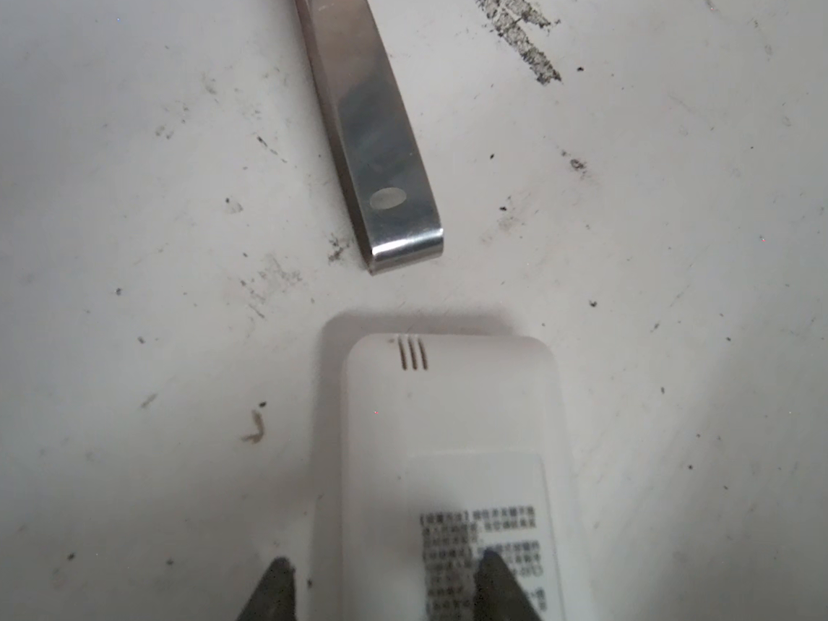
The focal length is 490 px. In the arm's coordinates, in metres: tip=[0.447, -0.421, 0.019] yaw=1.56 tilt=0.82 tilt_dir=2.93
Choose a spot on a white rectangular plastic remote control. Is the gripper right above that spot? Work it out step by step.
White rectangular plastic remote control: pixel (446, 447)
Where the gripper would land: (376, 579)
Offset right in the image ≈ 0.016 m
Offset up in the image ≈ 0.023 m
Image right, in the arm's axes = (cos(yaw), sin(yaw)) = (cos(1.56), sin(1.56)) = (0.011, 1.000)
Image up, in the arm's axes = (-sin(yaw), cos(yaw)) = (-1.000, 0.011)
Move = offset right × image right + offset up × image up = 0.016 × (0.011, 1.000) + 0.023 × (-1.000, 0.011) = (-0.023, 0.016) m
Goal = tip + move = (0.447, -0.421) + (-0.023, 0.016) = (0.424, -0.405) m
Length of the move = √((-0.023)² + 0.016²) = 0.028 m
Lined up (within 0.02 m)? 0.028 ≥ 0.02, so no
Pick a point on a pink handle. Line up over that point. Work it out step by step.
Pink handle: pixel (367, 121)
Where the gripper would land: (376, 579)
Offset right in the image ≈ -0.002 m
Offset up in the image ≈ 0.099 m
Image right, in the arm's axes = (cos(yaw), sin(yaw)) = (cos(1.56), sin(1.56)) = (0.011, 1.000)
Image up, in the arm's axes = (-sin(yaw), cos(yaw)) = (-1.000, 0.011)
Move = offset right × image right + offset up × image up = -0.002 × (0.011, 1.000) + 0.099 × (-1.000, 0.011) = (-0.099, -0.001) m
Goal = tip + move = (0.447, -0.421) + (-0.099, -0.001) = (0.348, -0.422) m
Length of the move = √((-0.099)² + (-0.001)²) = 0.099 m
Lined up already (within 0.02 m)? 0.099 ≥ 0.02, so no
